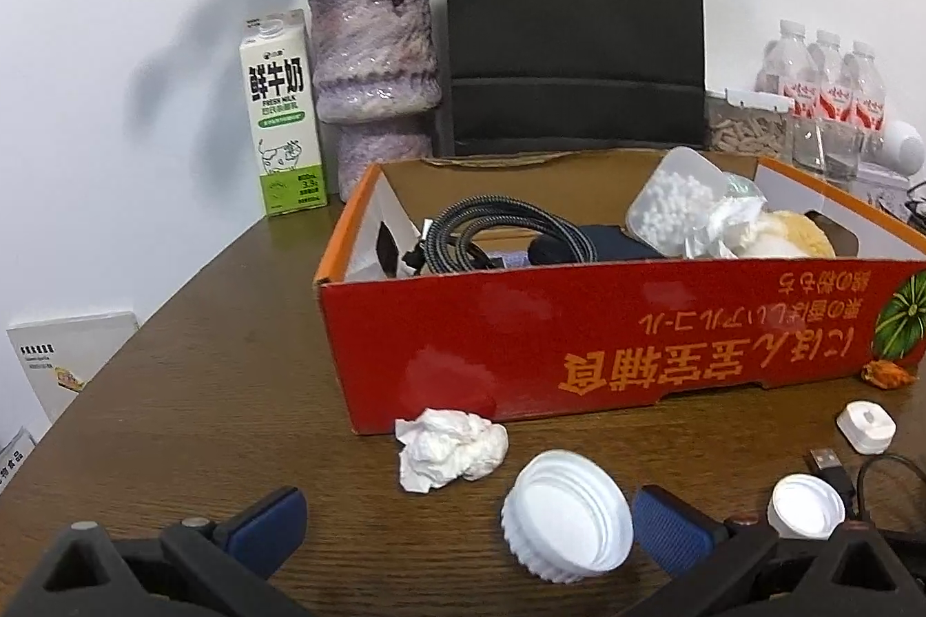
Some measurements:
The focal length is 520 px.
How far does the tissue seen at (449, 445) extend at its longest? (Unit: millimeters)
Approximately 40 mm.
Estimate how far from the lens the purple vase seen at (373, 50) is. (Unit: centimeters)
Approximately 41.8 cm.
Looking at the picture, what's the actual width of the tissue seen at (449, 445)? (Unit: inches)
Approximately 1.0 in.
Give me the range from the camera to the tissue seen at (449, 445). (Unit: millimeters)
Approximately 181 mm.
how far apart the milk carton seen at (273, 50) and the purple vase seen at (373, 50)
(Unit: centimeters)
Approximately 12.2 cm.
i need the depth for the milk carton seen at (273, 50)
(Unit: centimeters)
Approximately 44.2 cm.
